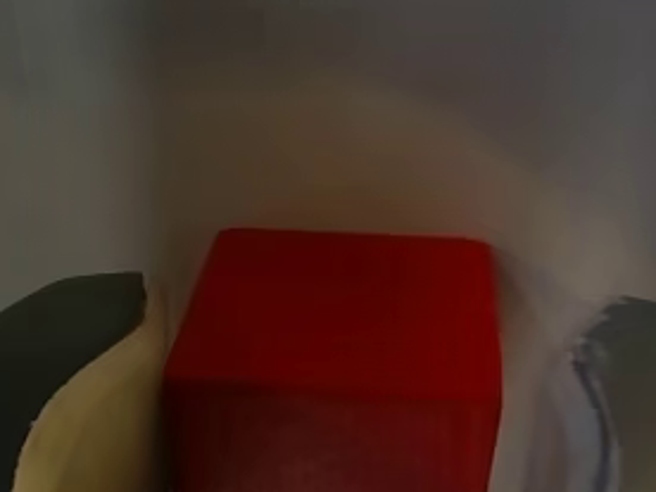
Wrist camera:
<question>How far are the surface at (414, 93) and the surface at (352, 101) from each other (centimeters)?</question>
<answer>About 0.8 centimeters.</answer>
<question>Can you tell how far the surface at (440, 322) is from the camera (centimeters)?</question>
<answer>About 12.2 centimeters.</answer>
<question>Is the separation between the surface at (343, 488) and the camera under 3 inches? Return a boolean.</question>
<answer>False</answer>
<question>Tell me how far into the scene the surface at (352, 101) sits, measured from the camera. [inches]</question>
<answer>About 5.4 inches.</answer>
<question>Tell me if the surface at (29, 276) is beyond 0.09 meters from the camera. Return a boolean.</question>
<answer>True</answer>
